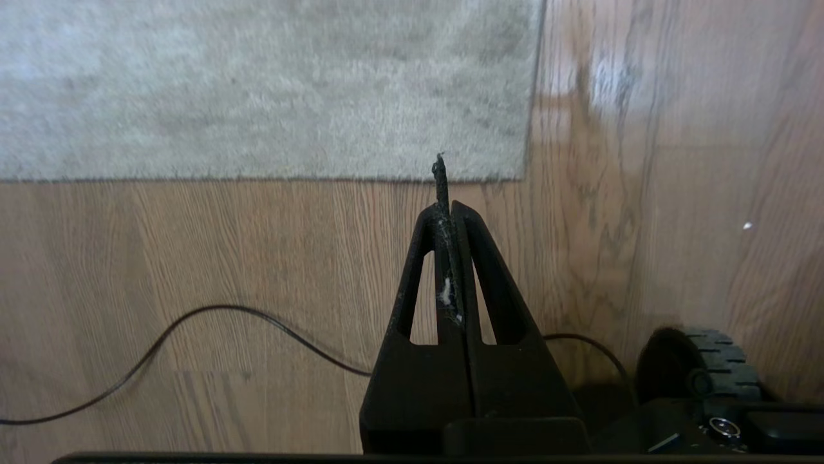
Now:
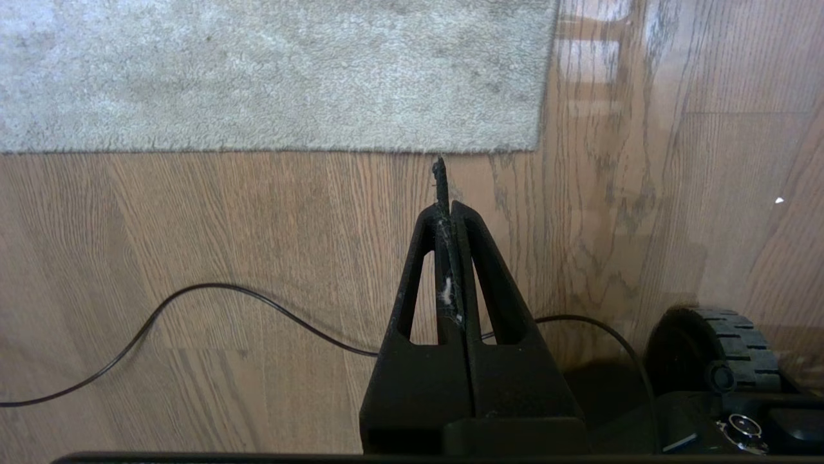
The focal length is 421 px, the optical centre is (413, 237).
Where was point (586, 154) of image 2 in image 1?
[569, 183]
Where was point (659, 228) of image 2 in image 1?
[640, 252]
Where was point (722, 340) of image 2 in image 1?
[704, 354]
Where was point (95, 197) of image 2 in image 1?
[118, 222]
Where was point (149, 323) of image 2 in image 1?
[157, 346]
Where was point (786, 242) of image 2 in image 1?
[758, 265]
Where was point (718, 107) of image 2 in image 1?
[683, 142]
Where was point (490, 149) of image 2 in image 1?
[482, 178]
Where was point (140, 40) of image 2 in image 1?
[173, 82]
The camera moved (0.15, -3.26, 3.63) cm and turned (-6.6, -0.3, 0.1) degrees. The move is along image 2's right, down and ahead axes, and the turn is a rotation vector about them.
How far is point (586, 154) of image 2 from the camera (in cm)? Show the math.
In image 1: (569, 183)
Lens distortion: small
With the camera's turn undone = (569, 183) rotated by (6.6, 0.3, -0.1) degrees = (575, 132)
Parallax in y = 132 - 154 = -22 px
Pixels from centre = 132 - 237 = -105 px
Depth = (focal length · move down - pixels from centre · move ahead) / parallax = (421 · (-3.26) - (-105) · 3.63) / (-22) = (-1372.46 - (-381.15)) / (-22) = -991.31 / (-22) = 45.1 cm
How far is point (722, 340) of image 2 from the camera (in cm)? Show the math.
In image 1: (704, 354)
Lens distortion: small
With the camera's turn undone = (704, 354) rotated by (6.6, 0.3, -0.1) degrees = (700, 303)
Parallax in y = 303 - 340 = -37 px
Pixels from centre = 303 - 237 = 66 px
Depth = (focal length · move down - pixels from centre · move ahead) / parallax = (421 · (-3.26) - 66 · 3.63) / (-37) = (-1372.46 - 239.58) / (-37) = -1612.04 / (-37) = 43.6 cm
